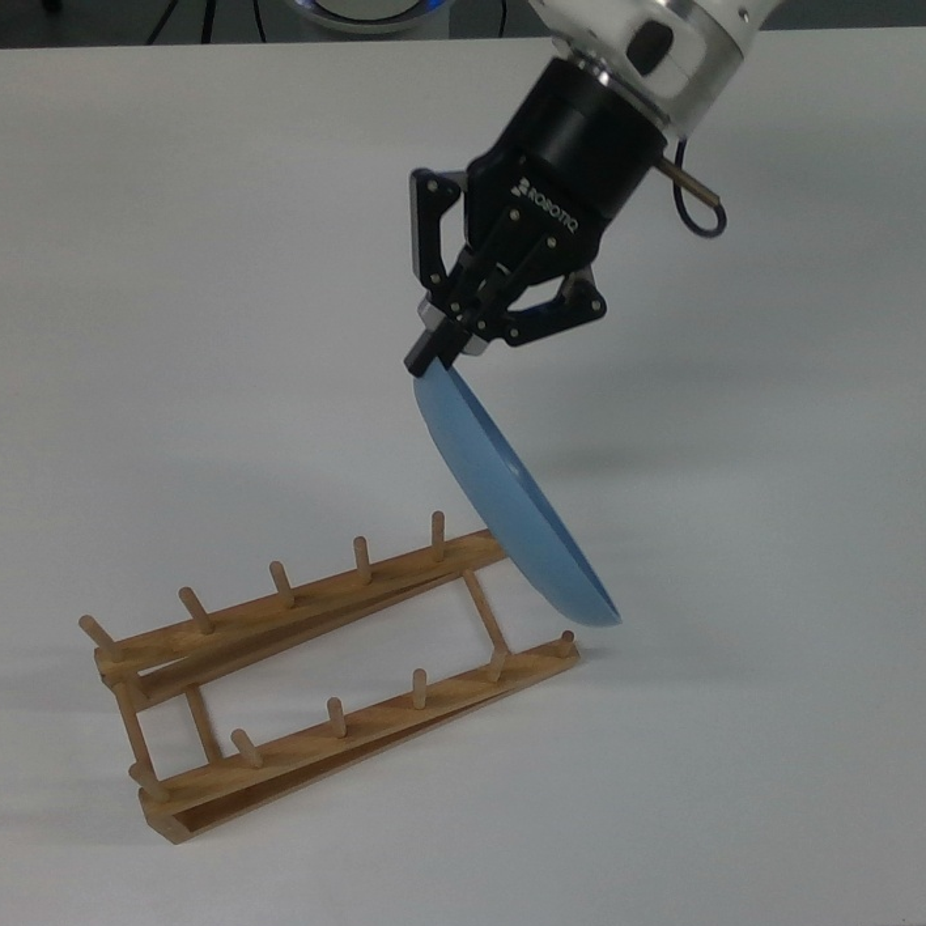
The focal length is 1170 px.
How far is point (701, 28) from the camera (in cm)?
56.7
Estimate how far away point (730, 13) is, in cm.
57.0
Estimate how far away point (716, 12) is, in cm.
56.7
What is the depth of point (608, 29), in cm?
52.7
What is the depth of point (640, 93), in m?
0.583
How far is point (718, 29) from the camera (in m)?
0.570
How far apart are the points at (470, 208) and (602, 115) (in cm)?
8.3
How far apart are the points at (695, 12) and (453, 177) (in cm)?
14.3
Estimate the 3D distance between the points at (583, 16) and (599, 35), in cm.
1.2
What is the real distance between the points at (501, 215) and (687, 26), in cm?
12.7
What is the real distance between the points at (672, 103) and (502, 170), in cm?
9.1
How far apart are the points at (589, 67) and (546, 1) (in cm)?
4.9
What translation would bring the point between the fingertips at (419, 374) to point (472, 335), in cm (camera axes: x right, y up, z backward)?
3.0, 2.1, 0.9
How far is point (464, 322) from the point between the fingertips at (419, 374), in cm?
3.9
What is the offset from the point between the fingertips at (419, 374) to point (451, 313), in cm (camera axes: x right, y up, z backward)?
1.8, 3.1, 2.1
